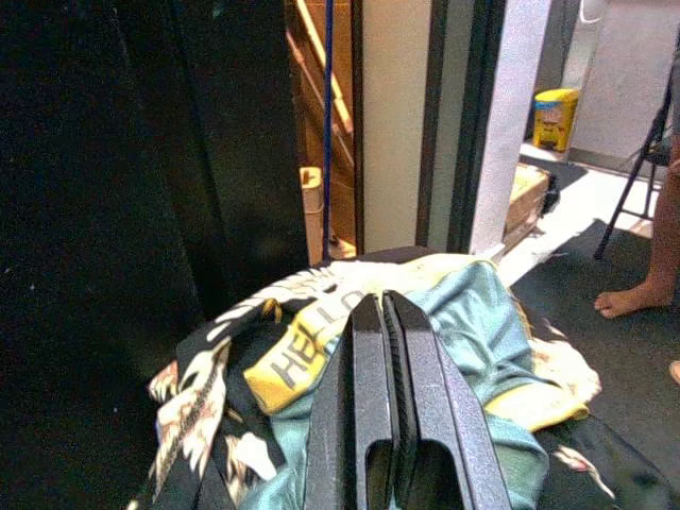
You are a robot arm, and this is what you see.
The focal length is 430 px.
Does the camera see the teal garment at pixel [468, 320] at a greater distance than the spot at pixel [440, 390]?
Yes
Give me the difference in range between the spot at pixel [462, 243] and the spot at pixel [123, 288], the first being farther. Give it in mm. Tell me briefly.
That's about 849 millimeters.
how much farther is the spot at pixel [660, 236] compared to the spot at pixel [209, 461]
Give it in mm. Tell me briefly.
854 millimeters behind.
The spot at pixel [191, 312] or the spot at pixel [107, 271]: which one is nearer the camera? Tell me briefly.
The spot at pixel [107, 271] is closest.
I need the actual distance from the teal garment at pixel [468, 320] to the spot at pixel [440, 390], not the on-screen one. Give it in mm. Tell me briefly.
That's roughly 227 millimeters.
